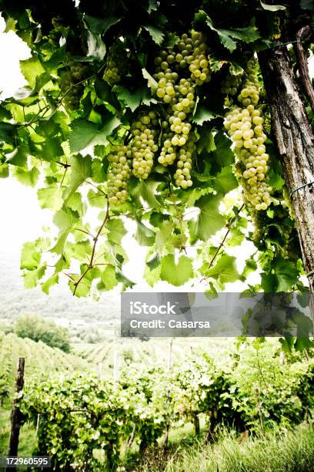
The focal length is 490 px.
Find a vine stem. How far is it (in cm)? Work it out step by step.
Pixel: (92, 251)
Edge pixels: (74, 295), (108, 203)
Span in the image = sqrt((108 - 74)^2 + (295 - 203)^2) = 98 px
Physical span: about 19.2 cm
Depth = focal length * physical span / span in the image = 490 * 19.2 / 98 = 96.0 cm
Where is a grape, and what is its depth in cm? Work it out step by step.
Pixel: (251, 141)
Edge pixels: (248, 62), (257, 209)
Span in the image = sqrt((257 - 248)^2 + (209 - 62)^2) = 147 px
Physical span: about 24.0 cm
Depth = focal length * physical span / span in the image = 490 * 24.0 / 147 = 80.0 cm
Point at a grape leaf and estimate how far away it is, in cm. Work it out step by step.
Pixel: (229, 33)
Edge pixels: (195, 19), (255, 40)
Span in the image = sqrt((255 - 195)^2 + (40 - 19)^2) = 64 px
Physical span: about 10.2 cm
Depth = focal length * physical span / span in the image = 490 * 10.2 / 64 = 78.1 cm
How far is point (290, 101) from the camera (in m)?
0.85
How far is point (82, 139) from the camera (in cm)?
78.5
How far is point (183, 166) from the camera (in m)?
0.81
